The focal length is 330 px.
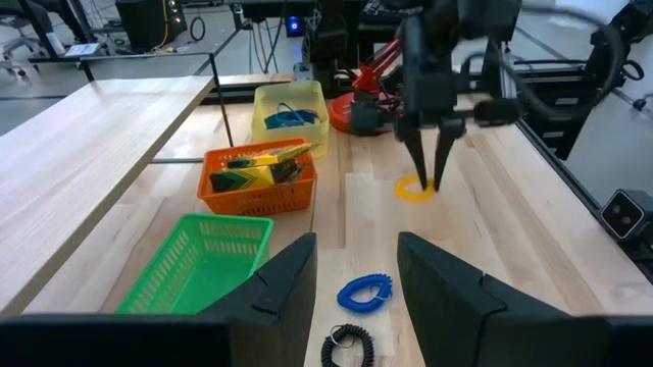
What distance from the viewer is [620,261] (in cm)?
36.9

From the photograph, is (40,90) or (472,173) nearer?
(472,173)

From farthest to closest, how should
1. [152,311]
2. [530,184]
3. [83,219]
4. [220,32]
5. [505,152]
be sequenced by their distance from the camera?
[220,32] → [505,152] → [530,184] → [152,311] → [83,219]

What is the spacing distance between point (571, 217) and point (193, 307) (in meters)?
0.48

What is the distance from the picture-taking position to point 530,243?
39.7 centimetres

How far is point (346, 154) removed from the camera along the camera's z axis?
57.0cm

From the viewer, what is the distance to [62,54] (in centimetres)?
351.8

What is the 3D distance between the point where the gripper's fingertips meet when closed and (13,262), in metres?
0.26

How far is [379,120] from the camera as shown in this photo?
413 mm

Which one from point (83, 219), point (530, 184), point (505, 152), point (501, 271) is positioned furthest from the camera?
point (505, 152)

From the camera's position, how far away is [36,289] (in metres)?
0.22

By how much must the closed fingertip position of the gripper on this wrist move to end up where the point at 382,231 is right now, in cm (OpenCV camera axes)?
(5.8, 4.0, 31.6)

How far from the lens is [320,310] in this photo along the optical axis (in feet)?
1.13

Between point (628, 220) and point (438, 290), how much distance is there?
1.418 ft

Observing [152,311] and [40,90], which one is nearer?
[152,311]

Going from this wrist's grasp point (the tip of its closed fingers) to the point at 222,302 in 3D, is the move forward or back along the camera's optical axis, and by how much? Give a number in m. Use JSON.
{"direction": "back", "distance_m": 0.048}

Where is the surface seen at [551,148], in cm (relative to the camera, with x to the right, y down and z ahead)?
(55.4, -9.5, 81.7)

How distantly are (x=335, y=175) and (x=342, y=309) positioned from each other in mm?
232

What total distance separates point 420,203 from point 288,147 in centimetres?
20.8

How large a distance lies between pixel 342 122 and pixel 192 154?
0.28m

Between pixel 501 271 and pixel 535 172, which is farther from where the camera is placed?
pixel 535 172

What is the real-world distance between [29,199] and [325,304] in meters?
0.29

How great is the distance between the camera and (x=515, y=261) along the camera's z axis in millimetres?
378

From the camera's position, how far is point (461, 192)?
1.569 feet

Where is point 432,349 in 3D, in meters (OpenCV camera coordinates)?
(0.025, 0.040, 0.080)

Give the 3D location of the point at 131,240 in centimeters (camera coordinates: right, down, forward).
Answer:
(-26.5, 7.2, 43.8)

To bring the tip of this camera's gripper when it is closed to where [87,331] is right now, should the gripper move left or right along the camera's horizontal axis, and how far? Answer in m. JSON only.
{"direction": "left", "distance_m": 0.036}
